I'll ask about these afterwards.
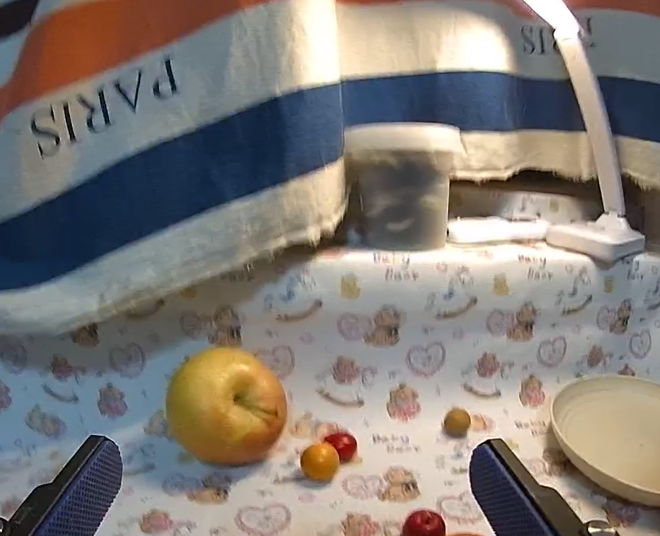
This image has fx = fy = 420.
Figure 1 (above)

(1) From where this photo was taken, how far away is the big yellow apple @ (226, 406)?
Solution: Approx. 261 mm.
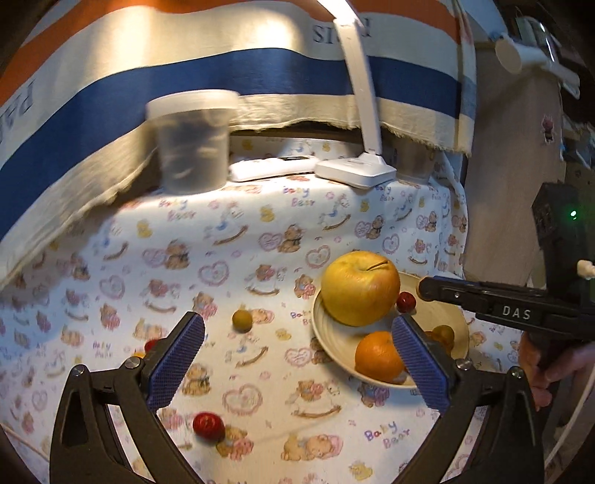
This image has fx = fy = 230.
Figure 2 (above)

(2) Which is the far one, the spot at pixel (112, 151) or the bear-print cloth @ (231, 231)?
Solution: The bear-print cloth @ (231, 231).
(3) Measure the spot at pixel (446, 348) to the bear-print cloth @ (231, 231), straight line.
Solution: Approx. 273 mm.
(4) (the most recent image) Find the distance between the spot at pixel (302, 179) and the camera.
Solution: Approx. 281 mm.
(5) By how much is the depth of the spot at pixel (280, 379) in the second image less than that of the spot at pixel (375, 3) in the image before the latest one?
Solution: 163 mm.
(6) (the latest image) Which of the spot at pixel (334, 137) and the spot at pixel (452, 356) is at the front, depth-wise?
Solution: The spot at pixel (452, 356).
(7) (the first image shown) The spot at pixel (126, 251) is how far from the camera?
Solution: Approx. 277 mm.
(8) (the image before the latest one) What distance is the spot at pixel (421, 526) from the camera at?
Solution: Approx. 198 mm.
